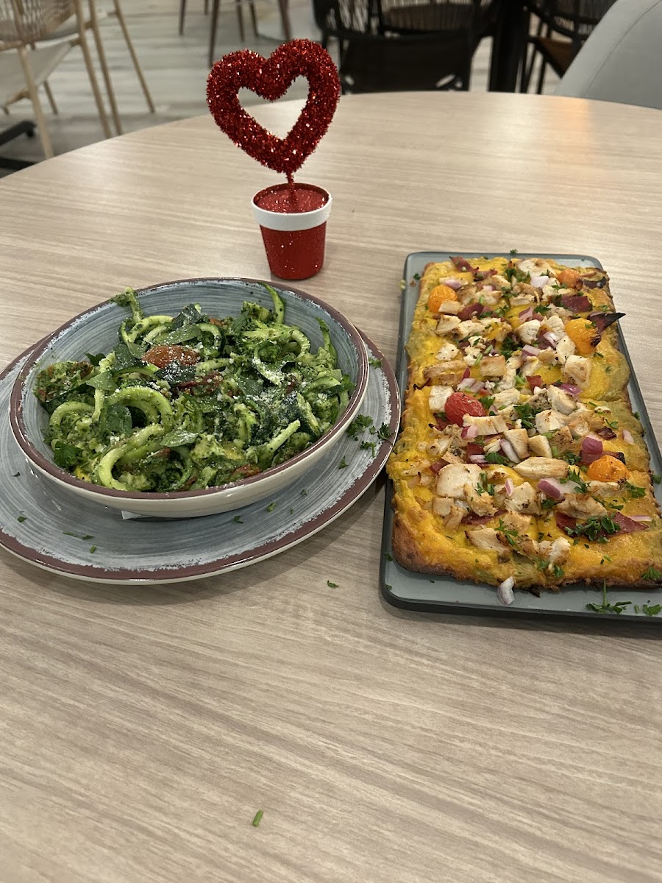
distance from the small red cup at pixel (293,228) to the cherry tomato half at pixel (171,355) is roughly 17.6 cm
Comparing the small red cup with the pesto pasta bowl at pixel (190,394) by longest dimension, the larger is the pesto pasta bowl.
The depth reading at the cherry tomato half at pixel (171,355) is 49.6 cm.
